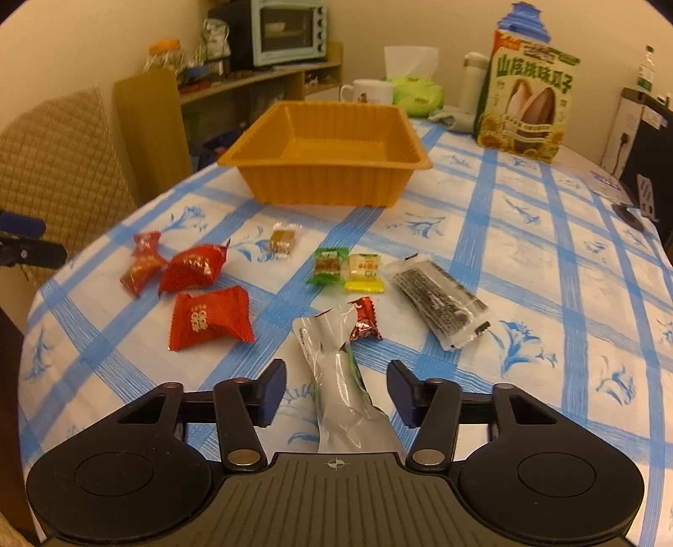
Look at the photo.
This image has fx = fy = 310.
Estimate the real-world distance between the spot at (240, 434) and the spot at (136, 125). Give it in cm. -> 113.9 cm
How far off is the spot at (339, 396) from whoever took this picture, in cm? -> 17.0 cm
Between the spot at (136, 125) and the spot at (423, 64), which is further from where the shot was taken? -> the spot at (136, 125)
